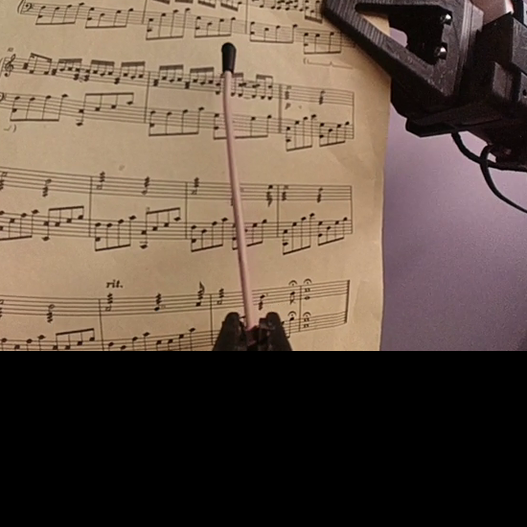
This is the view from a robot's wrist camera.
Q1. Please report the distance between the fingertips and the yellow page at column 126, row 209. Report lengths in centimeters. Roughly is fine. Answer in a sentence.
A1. Distance is 7 centimeters.

